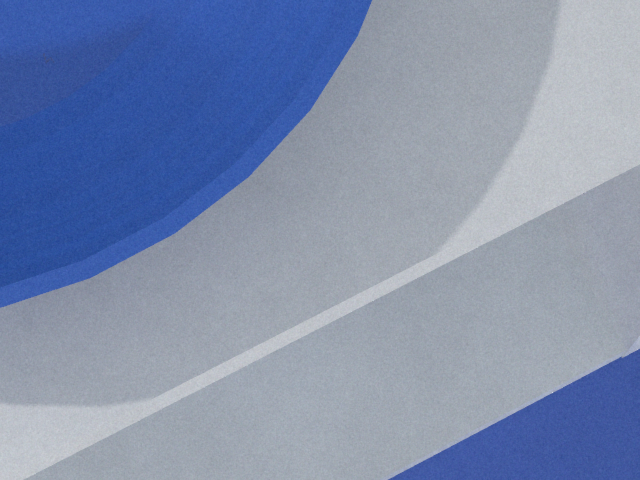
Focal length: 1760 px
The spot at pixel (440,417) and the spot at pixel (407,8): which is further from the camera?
spot at pixel (440,417)
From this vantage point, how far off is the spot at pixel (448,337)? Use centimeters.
55.0
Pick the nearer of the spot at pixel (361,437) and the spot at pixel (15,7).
spot at pixel (15,7)
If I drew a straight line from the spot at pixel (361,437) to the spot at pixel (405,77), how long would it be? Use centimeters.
26.2
